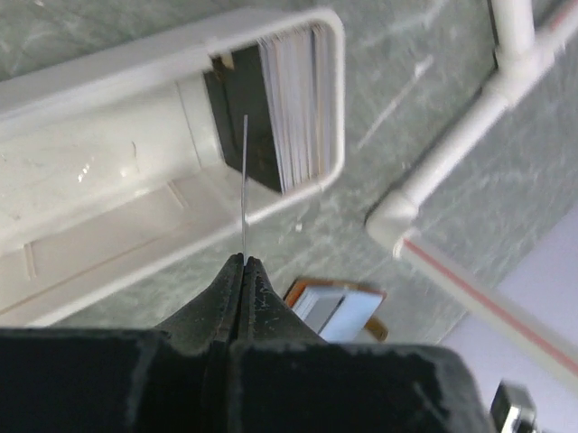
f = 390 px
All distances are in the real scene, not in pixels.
The spot at (415, 119) and the spot at (321, 56) are 189 millimeters apart.
Looking at the spot at (126, 32) and the spot at (415, 119), the one further back is the spot at (415, 119).
Relative to the camera, the spot at (428, 108) is deeper than the spot at (18, 26) by 192 millimeters.
The camera sees the spot at (355, 146) at a depth of 326 millimeters.
